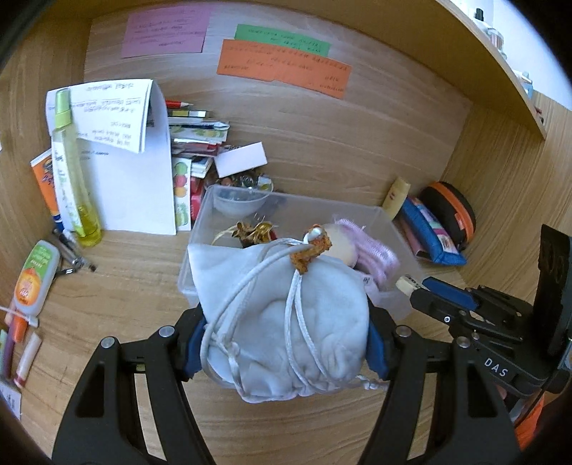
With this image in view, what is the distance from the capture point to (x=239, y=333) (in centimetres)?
7.8

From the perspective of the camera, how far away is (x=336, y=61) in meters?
0.267

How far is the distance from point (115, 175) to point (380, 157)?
0.452 metres

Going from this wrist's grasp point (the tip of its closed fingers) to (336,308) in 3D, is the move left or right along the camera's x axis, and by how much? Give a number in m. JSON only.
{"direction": "right", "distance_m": 0.022}

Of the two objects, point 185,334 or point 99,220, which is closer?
point 185,334

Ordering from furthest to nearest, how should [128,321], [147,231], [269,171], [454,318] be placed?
[269,171] > [147,231] > [128,321] > [454,318]

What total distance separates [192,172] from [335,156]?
0.255 meters

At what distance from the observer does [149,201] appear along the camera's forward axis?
248 mm

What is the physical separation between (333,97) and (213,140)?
0.699 ft

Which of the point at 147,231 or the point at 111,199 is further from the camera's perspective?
the point at 147,231

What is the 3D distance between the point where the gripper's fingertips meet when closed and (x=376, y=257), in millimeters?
146

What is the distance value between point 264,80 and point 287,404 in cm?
41.2

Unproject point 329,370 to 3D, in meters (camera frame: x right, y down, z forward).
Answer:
(0.017, 0.055, 0.075)

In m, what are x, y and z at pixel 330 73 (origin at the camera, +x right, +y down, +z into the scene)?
(0.070, -0.255, 0.282)

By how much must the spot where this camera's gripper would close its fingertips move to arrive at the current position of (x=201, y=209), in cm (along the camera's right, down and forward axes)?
(-9.3, -6.0, 9.6)

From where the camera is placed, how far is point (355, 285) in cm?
9.6

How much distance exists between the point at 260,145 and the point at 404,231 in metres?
0.353

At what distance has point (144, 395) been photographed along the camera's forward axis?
0.414ft

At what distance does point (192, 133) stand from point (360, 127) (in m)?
0.284

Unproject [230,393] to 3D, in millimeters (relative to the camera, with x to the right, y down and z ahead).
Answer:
(-52, 146, 156)

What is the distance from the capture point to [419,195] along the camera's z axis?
0.466 metres

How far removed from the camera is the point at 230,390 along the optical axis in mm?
159

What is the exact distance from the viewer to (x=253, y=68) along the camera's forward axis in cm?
26.4

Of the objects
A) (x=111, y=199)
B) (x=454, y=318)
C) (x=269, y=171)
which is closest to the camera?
(x=454, y=318)

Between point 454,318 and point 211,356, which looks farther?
point 454,318

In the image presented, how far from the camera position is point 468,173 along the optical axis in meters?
0.355

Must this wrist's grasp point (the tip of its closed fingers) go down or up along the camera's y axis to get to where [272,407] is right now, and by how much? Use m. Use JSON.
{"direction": "down", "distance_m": 0.125}
